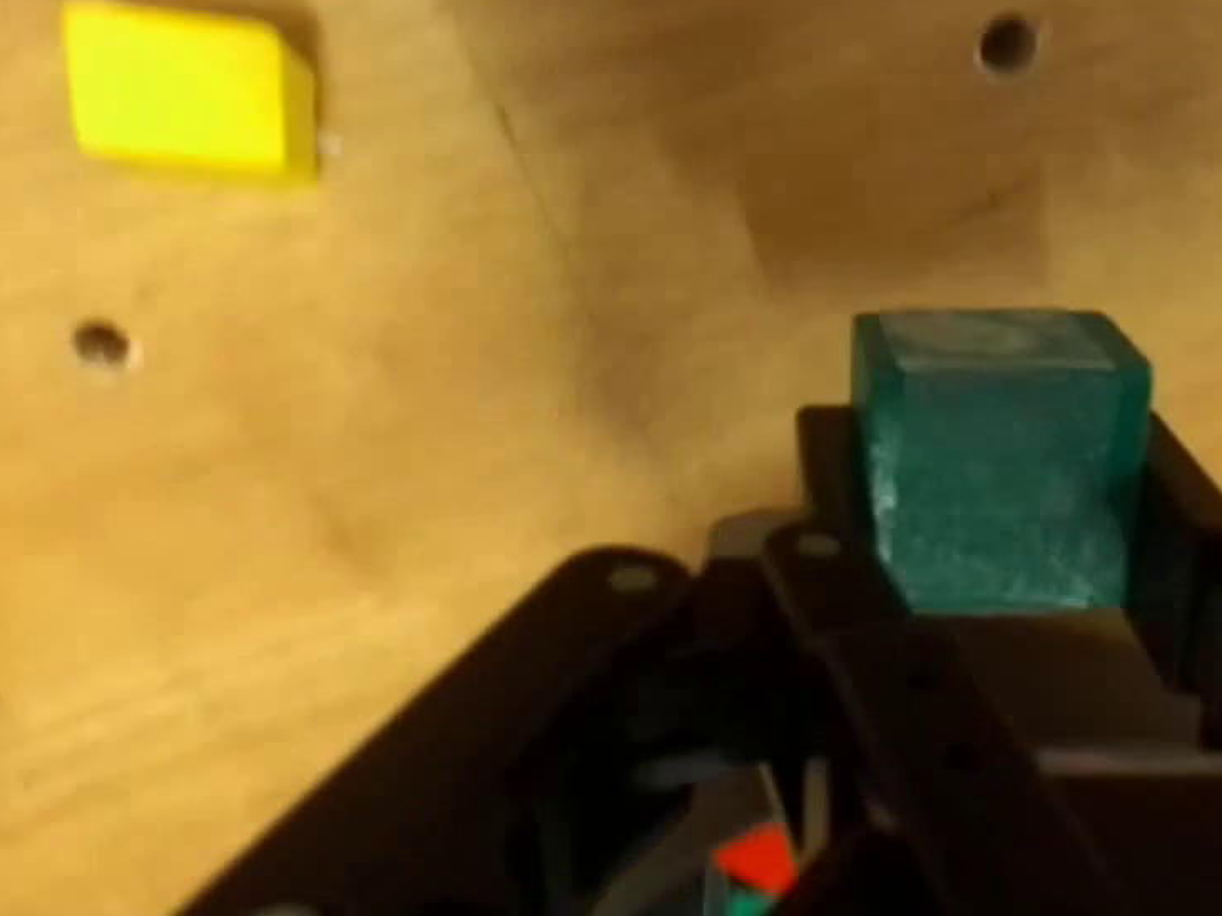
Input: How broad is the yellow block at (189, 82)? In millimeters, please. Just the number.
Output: 22
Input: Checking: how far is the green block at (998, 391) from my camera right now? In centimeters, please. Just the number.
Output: 14.5
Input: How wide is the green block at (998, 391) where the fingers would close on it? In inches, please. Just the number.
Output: 1.3
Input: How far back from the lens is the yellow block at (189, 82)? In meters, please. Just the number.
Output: 0.168
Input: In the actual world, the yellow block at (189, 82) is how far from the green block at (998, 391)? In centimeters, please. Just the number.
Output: 11.7
